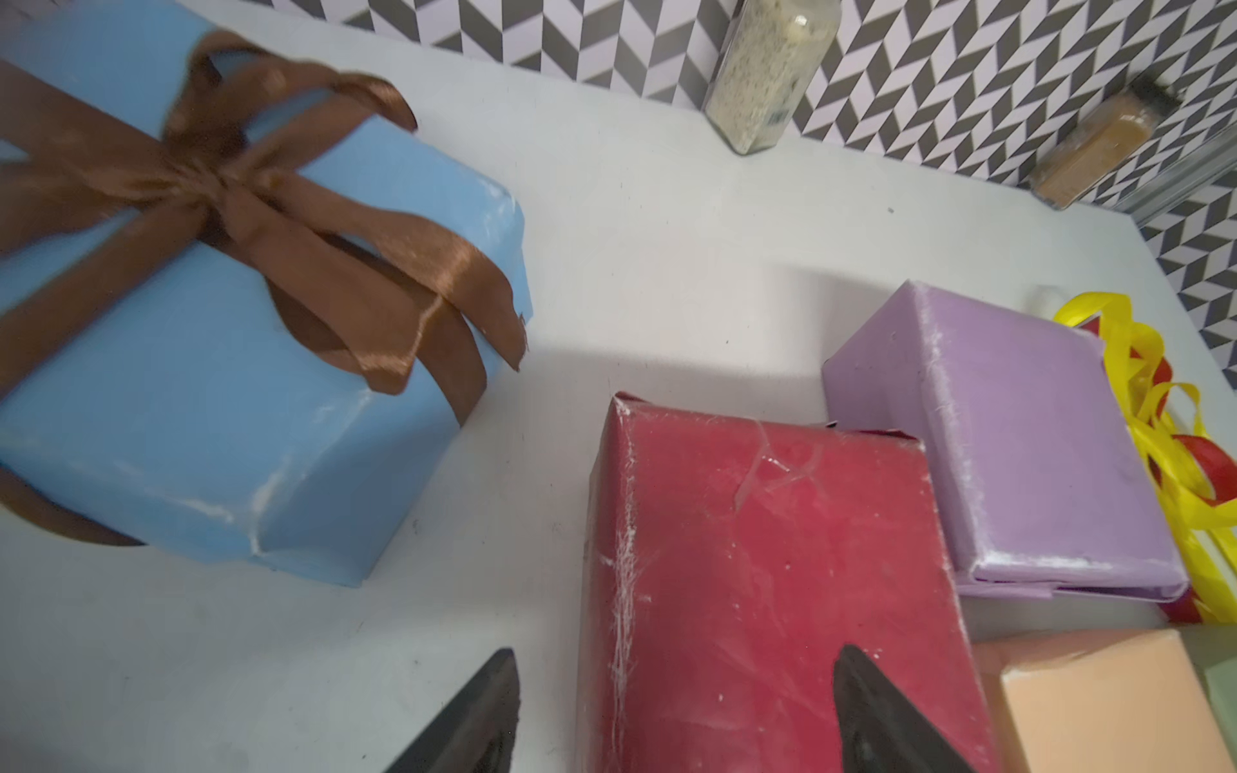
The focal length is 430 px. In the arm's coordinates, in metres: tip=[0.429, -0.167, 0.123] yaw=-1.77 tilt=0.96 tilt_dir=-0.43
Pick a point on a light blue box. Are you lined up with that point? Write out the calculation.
Light blue box: pixel (187, 428)
Going straight down, the gripper lands at: (609, 643)
Error right in the picture ≈ -0.109 m
Error up in the picture ≈ 0.045 m
Picture right, in the arm's axes = (cos(yaw), sin(yaw)) = (cos(-1.77), sin(-1.77)) = (-0.198, -0.980)
Picture up, in the arm's axes = (-sin(yaw), cos(yaw)) = (0.980, -0.198)
Move = error right × picture right + error up × picture up = -0.109 × (-0.198, -0.980) + 0.045 × (0.980, -0.198) = (0.066, 0.098) m
New position = tip + move = (0.429, -0.167) + (0.066, 0.098) = (0.495, -0.069) m
Length of the move = √(0.066² + 0.098²) = 0.118 m
Lined up (within 0.02 m)? 0.118 ≥ 0.02, so no
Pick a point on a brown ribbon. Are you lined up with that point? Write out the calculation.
Brown ribbon: pixel (375, 312)
Going straight down, the gripper lands at: (609, 643)
Error right in the picture ≈ -0.073 m
Error up in the picture ≈ 0.076 m
Picture right, in the arm's axes = (cos(yaw), sin(yaw)) = (cos(-1.77), sin(-1.77)) = (-0.198, -0.980)
Picture up, in the arm's axes = (-sin(yaw), cos(yaw)) = (0.980, -0.198)
Move = error right × picture right + error up × picture up = -0.073 × (-0.198, -0.980) + 0.076 × (0.980, -0.198) = (0.089, 0.056) m
New position = tip + move = (0.429, -0.167) + (0.089, 0.056) = (0.518, -0.111) m
Length of the move = √(0.089² + 0.056²) = 0.105 m
Lined up (within 0.02 m)? 0.105 ≥ 0.02, so no
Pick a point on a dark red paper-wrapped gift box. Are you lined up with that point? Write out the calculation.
Dark red paper-wrapped gift box: pixel (767, 551)
Going straight down, the gripper lands at: (609, 643)
Error right in the picture ≈ 0.052 m
Error up in the picture ≈ 0.025 m
Picture right, in the arm's axes = (cos(yaw), sin(yaw)) = (cos(-1.77), sin(-1.77)) = (-0.198, -0.980)
Picture up, in the arm's axes = (-sin(yaw), cos(yaw)) = (0.980, -0.198)
Move = error right × picture right + error up × picture up = 0.052 × (-0.198, -0.980) + 0.025 × (0.980, -0.198) = (0.014, -0.056) m
New position = tip + move = (0.429, -0.167) + (0.014, -0.056) = (0.443, -0.223) m
Length of the move = √(0.014² + (-0.056)²) = 0.058 m
Lined up (within 0.02 m)? 0.058 ≥ 0.02, so no
